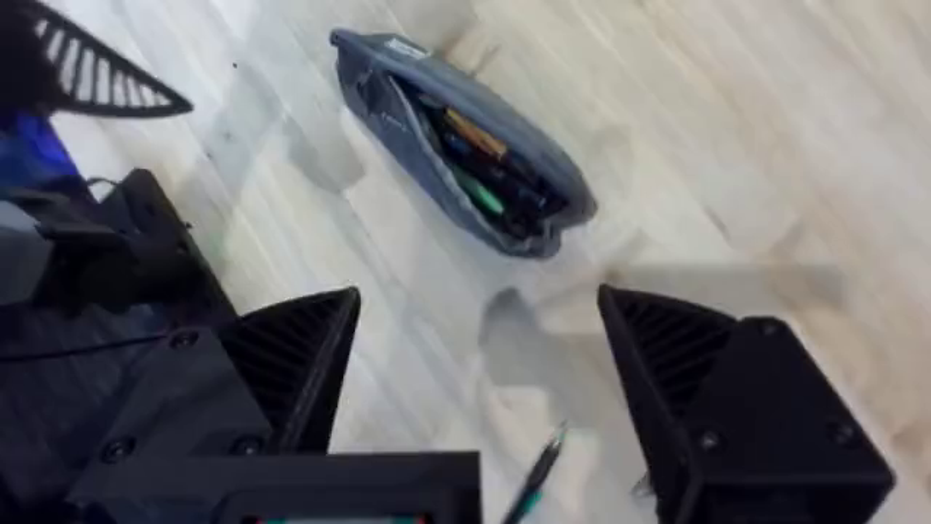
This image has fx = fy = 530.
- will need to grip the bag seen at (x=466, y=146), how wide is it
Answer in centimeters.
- 9.0 centimeters
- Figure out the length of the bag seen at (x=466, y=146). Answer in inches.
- close to 8.9 inches
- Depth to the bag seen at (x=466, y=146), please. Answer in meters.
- 0.401 meters from the camera.
